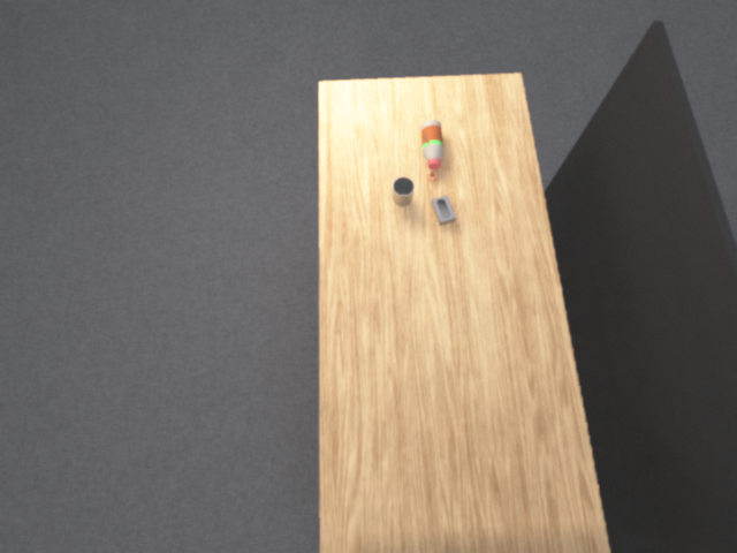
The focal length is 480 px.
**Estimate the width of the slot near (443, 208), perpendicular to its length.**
1.9cm.

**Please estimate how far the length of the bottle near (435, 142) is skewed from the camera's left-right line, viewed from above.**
88°.

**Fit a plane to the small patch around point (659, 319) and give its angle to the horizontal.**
90°.

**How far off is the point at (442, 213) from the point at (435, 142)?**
16.8cm.

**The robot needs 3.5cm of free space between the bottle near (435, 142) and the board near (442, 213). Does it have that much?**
Yes.

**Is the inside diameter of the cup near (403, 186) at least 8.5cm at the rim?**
No.

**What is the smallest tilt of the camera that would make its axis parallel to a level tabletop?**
70°.

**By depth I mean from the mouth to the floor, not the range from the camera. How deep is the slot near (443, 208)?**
1.8cm.

